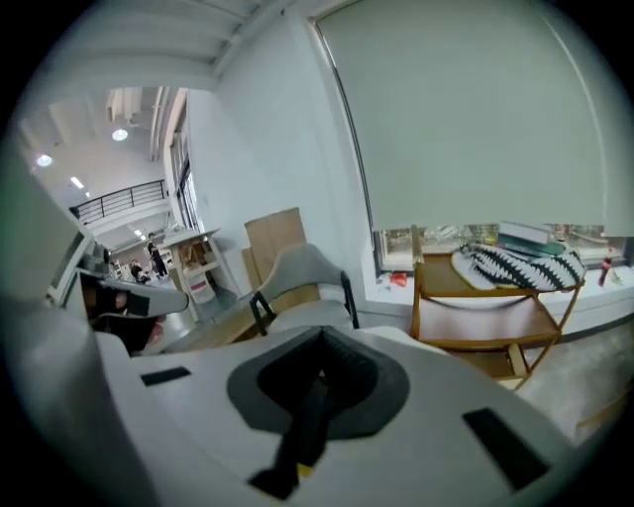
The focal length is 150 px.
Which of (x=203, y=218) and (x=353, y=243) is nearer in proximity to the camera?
(x=353, y=243)

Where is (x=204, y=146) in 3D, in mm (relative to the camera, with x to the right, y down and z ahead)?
(-1593, -1496, 1513)

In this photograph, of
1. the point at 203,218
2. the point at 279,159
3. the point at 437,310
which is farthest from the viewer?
the point at 203,218

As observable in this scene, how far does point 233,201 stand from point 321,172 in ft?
3.617

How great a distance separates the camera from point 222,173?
1388mm

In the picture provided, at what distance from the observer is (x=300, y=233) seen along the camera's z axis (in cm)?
98.5

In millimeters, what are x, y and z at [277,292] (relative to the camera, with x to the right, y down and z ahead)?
(-260, 245, 908)

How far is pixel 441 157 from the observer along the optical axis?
0.582 meters

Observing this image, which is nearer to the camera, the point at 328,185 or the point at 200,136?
the point at 328,185

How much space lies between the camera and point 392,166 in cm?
73.7

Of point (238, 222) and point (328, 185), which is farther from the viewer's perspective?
point (238, 222)

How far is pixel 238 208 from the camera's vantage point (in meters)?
1.371

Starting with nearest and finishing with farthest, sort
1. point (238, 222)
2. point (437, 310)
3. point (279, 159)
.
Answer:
1. point (437, 310)
2. point (279, 159)
3. point (238, 222)

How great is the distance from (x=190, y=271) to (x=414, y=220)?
6.321 ft

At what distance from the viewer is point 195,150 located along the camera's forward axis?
1.738 m

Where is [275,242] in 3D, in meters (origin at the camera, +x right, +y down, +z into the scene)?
(-0.337, -0.089, 1.137)

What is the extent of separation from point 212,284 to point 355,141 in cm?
269.0

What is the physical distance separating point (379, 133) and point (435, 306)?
38.21 inches

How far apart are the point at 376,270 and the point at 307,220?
2.006ft

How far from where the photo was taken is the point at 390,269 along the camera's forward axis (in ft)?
3.391

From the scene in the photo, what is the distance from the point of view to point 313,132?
70.5 cm

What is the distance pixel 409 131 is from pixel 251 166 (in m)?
1.156

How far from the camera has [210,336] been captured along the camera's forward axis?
3.587 ft
